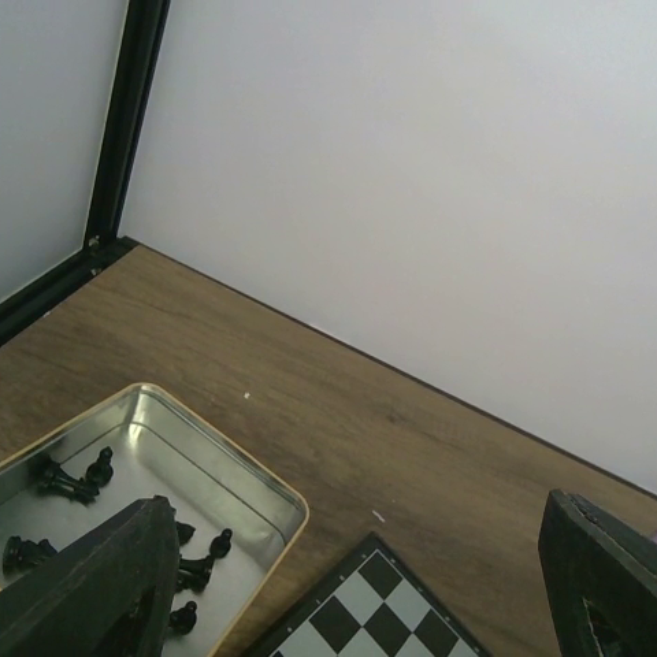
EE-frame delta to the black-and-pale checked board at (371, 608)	1 centimeter right / 30 centimeters down / 22 centimeters forward
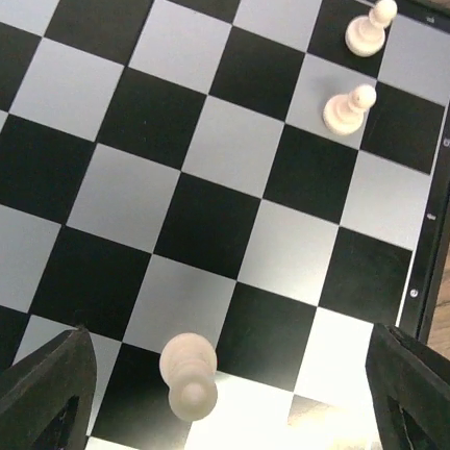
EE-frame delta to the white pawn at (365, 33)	5 centimeters right / 6 centimeters up / 10 centimeters forward
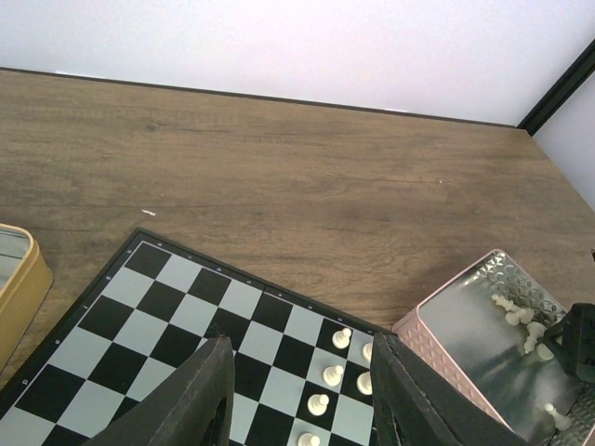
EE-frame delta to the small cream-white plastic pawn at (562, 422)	25 centimeters right / 25 centimeters down / 16 centimeters forward
